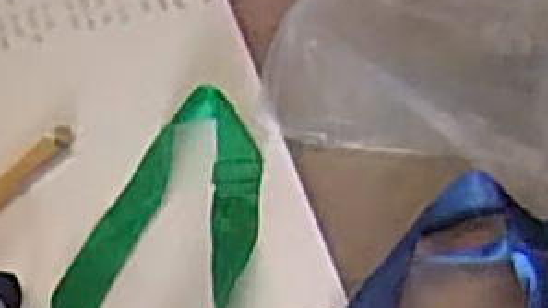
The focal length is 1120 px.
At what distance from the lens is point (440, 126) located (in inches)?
23.48

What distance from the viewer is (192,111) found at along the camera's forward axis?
24.95 inches

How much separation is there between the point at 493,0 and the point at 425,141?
10.9 centimetres

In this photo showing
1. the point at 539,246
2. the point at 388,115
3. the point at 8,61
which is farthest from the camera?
the point at 8,61

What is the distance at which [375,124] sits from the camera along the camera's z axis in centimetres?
61.7

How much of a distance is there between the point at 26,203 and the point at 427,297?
0.245 meters

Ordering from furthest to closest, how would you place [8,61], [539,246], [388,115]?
[8,61]
[388,115]
[539,246]

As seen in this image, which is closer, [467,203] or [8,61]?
[467,203]

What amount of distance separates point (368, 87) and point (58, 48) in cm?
19.5

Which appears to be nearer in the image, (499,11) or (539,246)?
(539,246)

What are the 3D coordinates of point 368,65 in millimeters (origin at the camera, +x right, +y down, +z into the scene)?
(53, -50, 629)

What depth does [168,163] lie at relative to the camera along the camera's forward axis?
0.624 metres

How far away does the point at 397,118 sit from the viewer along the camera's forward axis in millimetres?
610

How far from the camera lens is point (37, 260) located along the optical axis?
0.667 m

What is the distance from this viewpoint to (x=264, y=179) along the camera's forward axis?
0.612 m

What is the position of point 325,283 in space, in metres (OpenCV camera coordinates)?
(0.026, 0.066, 0.568)

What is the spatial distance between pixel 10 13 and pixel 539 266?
0.360m

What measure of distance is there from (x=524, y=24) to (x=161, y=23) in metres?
0.219

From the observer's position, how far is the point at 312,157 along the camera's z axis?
629 millimetres

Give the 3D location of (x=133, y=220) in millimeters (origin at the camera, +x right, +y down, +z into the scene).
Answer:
(-73, 35, 598)

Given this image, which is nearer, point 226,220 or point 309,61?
point 226,220

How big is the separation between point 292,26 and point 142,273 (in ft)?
0.608

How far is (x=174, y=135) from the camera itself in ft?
2.089
